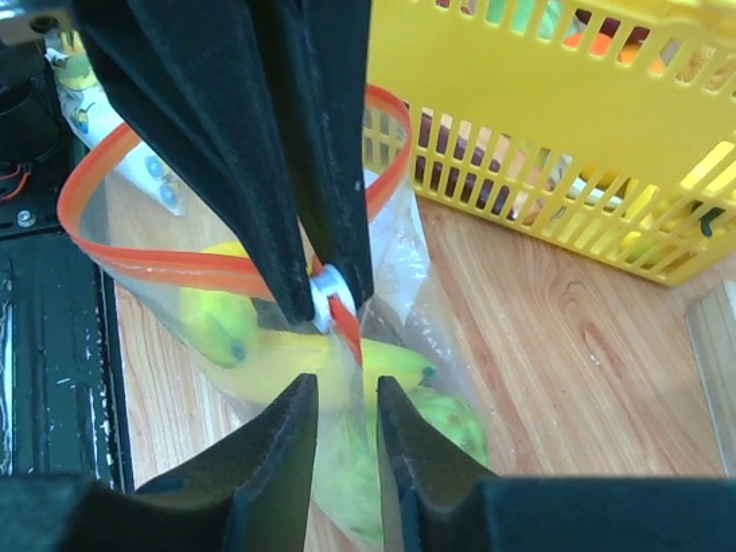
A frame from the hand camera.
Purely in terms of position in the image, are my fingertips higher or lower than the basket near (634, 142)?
lower
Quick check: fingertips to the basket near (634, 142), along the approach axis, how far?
8.6 in
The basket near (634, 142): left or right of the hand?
right
